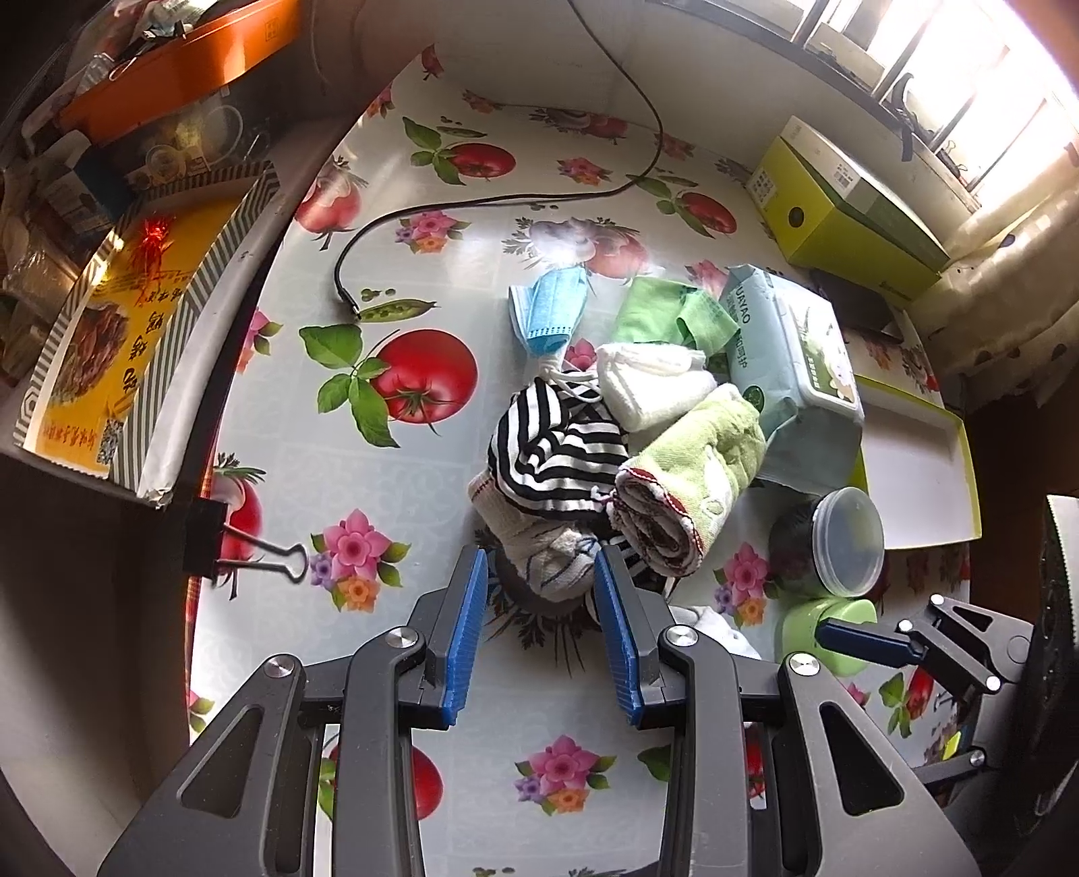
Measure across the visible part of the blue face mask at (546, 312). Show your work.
Real span: about 4.8 cm
Edge pixels: (513, 325), (586, 299)
Apparent span = sqrt((586 - 513)^2 + (325 - 299)^2) = 77 px
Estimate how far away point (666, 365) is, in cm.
23.1
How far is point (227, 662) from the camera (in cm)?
17.5
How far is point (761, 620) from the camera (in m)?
0.236
